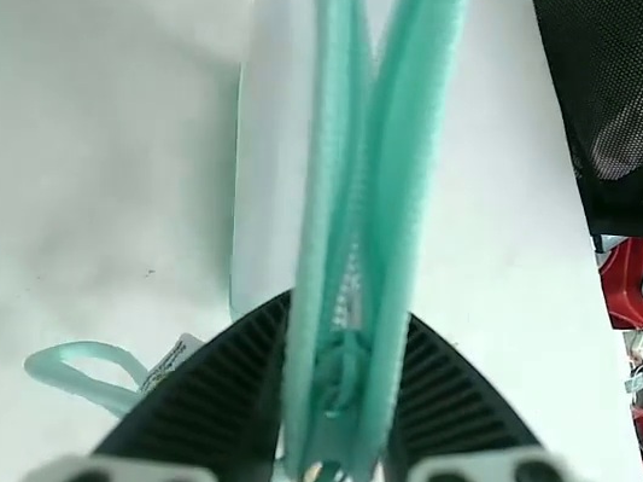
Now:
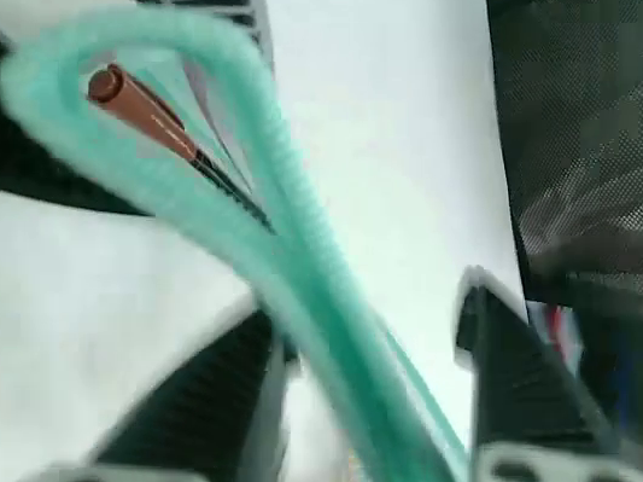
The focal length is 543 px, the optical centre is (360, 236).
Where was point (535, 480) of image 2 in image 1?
on the gripper
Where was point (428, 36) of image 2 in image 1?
out of view
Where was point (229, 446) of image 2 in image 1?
on the gripper
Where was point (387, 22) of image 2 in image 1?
out of view
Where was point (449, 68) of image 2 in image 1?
out of view
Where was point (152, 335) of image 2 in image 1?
[123, 292]
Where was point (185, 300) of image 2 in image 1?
[152, 249]
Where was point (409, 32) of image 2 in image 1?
out of view
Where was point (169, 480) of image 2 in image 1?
on the gripper
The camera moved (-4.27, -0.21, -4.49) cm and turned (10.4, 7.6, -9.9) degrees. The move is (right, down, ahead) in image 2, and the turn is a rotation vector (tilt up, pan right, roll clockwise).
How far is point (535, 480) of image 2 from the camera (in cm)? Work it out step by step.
Same point in image 1: it moves with the camera, so can't triangulate
Depth ≈ 7.8 cm
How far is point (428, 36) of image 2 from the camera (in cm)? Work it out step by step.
Same point in image 1: out of view, so can't triangulate
Depth ≈ 42.5 cm
